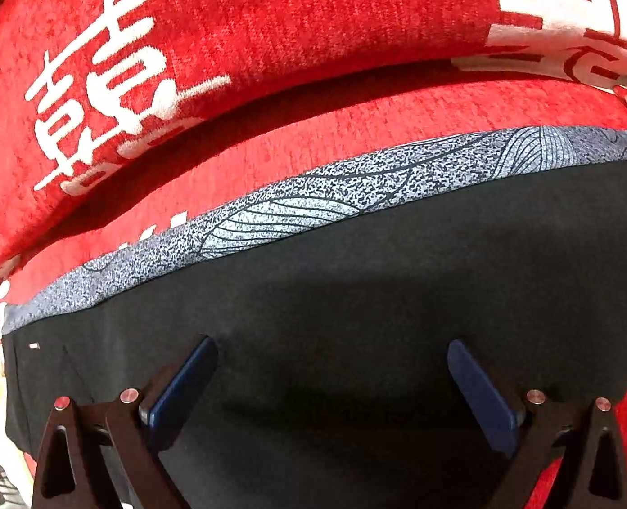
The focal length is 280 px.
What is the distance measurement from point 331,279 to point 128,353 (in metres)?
0.141

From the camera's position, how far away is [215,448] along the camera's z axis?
0.103 m

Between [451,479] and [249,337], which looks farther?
[249,337]

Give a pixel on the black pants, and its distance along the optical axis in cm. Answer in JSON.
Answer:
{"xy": [374, 301], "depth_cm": 11.6}

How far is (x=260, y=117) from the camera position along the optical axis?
160 mm

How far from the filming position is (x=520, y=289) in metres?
0.096

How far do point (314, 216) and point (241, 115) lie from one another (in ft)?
0.303

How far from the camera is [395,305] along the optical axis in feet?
0.368

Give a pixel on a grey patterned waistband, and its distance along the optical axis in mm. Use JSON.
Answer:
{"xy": [328, 201], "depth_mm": 130}

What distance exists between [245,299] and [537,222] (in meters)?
0.152

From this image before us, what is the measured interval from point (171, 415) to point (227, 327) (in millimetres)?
63

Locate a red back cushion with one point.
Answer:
(284, 16)

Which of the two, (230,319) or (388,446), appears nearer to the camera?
(388,446)

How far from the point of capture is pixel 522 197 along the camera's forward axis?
0.111 meters

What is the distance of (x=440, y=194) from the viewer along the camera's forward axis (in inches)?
4.88

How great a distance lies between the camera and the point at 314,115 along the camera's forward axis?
153 millimetres

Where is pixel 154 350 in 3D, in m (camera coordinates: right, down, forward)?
(-0.094, 0.056, 0.137)

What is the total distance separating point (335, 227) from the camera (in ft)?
0.438

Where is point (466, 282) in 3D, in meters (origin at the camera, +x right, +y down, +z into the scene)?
(0.065, 0.012, 0.106)
